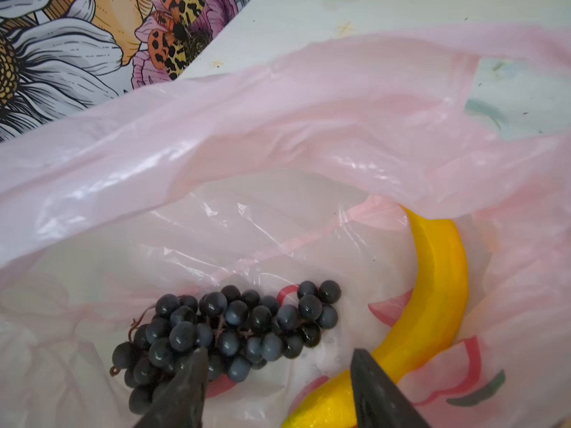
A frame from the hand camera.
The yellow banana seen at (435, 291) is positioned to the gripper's right.
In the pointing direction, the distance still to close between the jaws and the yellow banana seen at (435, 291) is 4.7 centimetres.
